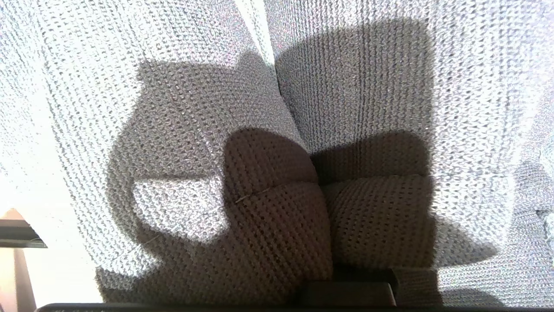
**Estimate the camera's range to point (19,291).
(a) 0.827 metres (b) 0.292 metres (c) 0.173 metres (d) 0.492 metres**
(b)

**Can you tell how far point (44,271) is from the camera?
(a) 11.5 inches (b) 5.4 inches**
(a)

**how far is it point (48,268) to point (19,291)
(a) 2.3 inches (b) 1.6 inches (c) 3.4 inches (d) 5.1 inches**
(b)

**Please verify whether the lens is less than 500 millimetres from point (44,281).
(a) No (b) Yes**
(b)

